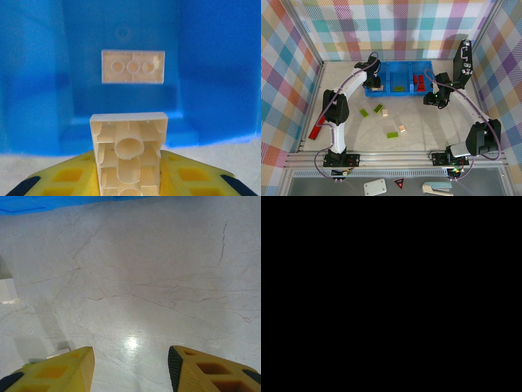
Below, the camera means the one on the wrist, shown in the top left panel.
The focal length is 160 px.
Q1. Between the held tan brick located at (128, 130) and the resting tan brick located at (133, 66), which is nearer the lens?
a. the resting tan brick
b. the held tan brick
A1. b

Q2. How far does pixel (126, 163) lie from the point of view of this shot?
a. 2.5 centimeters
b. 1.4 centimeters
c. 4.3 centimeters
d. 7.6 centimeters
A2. d

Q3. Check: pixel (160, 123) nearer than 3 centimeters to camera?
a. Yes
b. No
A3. b

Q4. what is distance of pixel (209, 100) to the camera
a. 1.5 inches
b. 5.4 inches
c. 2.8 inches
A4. b

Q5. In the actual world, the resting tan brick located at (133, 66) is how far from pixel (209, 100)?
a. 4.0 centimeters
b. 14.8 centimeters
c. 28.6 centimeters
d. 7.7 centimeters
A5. d

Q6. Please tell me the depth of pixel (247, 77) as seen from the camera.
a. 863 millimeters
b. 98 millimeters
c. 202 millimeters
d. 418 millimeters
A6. b

